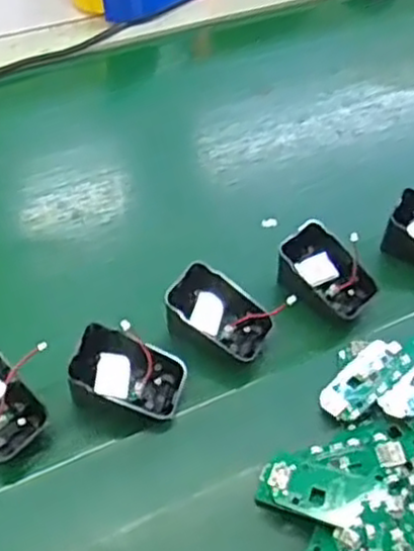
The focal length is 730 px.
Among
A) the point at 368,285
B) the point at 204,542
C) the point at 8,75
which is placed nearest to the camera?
the point at 204,542

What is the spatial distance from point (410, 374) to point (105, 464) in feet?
0.632

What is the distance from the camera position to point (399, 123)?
666 mm

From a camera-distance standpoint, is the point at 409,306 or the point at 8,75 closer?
the point at 409,306

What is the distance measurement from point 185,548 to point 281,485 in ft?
0.203

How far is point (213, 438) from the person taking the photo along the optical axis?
0.464 m

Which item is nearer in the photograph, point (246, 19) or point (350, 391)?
point (350, 391)

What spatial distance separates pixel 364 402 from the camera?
45.9cm

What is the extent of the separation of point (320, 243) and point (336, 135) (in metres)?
0.162

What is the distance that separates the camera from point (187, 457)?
45.4cm

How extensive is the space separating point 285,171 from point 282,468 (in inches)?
11.04

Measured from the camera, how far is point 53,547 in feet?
1.340

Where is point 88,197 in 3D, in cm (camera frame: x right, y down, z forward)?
(-9.5, -6.3, 58.6)

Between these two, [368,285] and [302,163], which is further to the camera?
[302,163]

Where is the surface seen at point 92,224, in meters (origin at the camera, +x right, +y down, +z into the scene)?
(-0.089, -0.039, 0.567)

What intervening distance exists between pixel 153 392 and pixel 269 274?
148mm

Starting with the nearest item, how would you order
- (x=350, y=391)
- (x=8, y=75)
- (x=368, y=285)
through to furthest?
1. (x=350, y=391)
2. (x=368, y=285)
3. (x=8, y=75)

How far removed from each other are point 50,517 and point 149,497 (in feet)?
0.183

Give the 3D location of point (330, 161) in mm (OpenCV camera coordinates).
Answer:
(106, -98, 624)

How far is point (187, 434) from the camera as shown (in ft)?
1.527

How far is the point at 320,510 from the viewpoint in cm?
40.7

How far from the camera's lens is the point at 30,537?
41.1 centimetres

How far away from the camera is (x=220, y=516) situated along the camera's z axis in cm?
42.1
